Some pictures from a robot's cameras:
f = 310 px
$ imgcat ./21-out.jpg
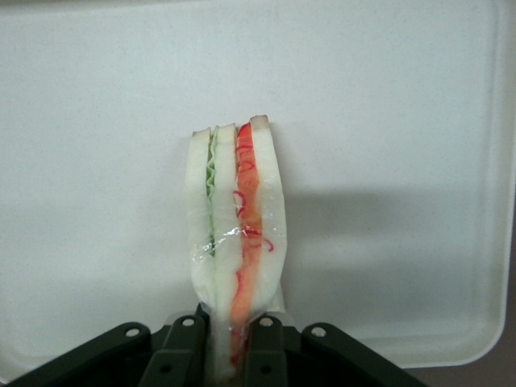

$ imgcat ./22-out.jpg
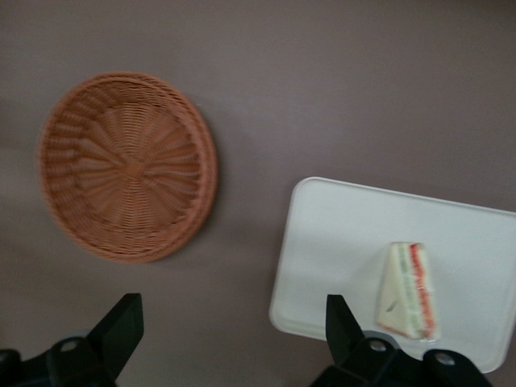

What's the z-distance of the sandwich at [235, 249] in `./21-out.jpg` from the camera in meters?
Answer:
Around 0.133 metres.
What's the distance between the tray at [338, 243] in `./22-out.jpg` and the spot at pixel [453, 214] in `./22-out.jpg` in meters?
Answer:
Looks like 0.183 metres.
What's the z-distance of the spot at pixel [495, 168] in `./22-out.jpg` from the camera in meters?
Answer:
0.475 metres from the camera.
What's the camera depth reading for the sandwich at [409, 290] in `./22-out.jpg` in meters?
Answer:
Depth: 0.473 metres.
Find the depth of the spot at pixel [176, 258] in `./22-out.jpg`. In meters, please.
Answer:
Around 0.541 metres.
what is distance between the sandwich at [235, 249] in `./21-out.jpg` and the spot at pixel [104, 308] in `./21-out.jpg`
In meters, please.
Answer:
Roughly 0.158 metres in a straight line.
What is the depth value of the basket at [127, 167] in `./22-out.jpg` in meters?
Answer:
0.518 metres from the camera.
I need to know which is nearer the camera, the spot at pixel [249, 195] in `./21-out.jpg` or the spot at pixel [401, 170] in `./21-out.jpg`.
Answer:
The spot at pixel [249, 195] in `./21-out.jpg` is closest.
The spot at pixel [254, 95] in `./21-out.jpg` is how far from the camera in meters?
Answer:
It's 0.204 metres away.
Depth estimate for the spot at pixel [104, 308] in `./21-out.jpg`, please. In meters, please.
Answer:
Approximately 0.233 metres.
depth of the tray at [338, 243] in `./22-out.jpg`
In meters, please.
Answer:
The depth is 0.510 metres.
